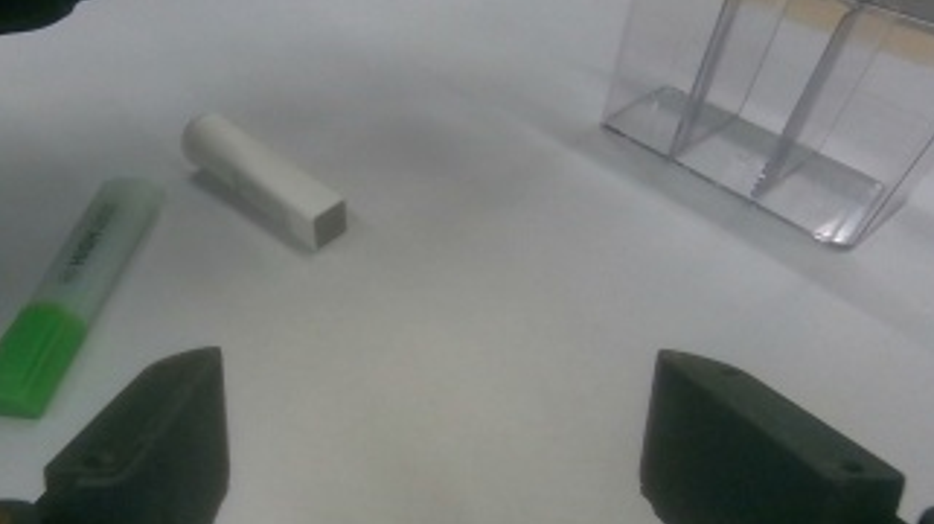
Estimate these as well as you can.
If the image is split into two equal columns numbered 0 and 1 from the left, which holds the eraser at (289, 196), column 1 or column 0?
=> column 0
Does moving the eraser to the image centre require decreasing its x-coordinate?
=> no
